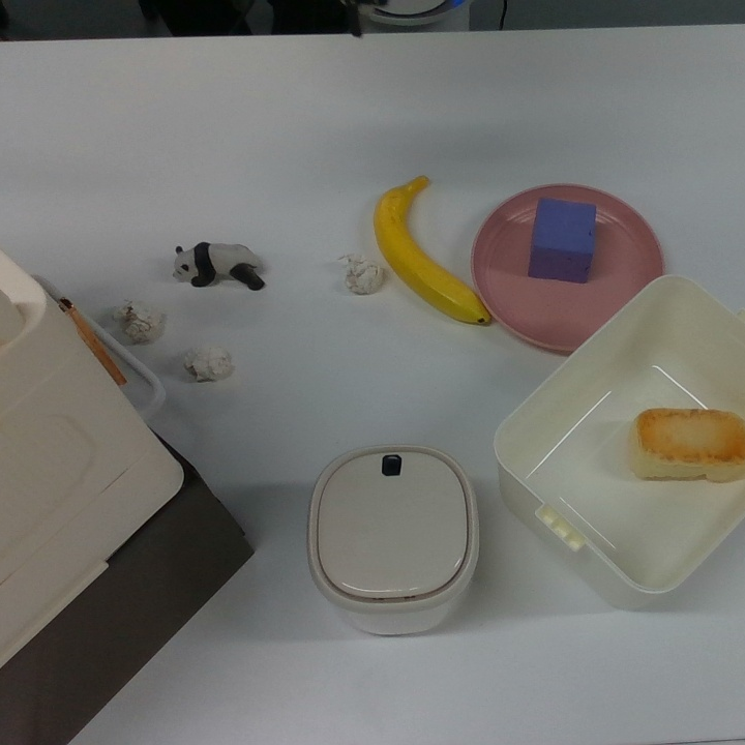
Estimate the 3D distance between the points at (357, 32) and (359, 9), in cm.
2.3
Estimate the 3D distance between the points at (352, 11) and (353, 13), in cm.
0.3
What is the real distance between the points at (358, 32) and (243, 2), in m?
0.091
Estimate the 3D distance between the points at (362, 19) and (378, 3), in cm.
3.4
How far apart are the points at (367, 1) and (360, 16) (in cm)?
2.0
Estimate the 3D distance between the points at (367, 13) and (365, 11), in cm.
0.3
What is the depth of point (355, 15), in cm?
66.5
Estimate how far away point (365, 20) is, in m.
0.675
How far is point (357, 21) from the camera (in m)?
0.671
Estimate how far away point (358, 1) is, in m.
0.649
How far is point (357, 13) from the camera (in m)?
0.666
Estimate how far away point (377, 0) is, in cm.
63.9
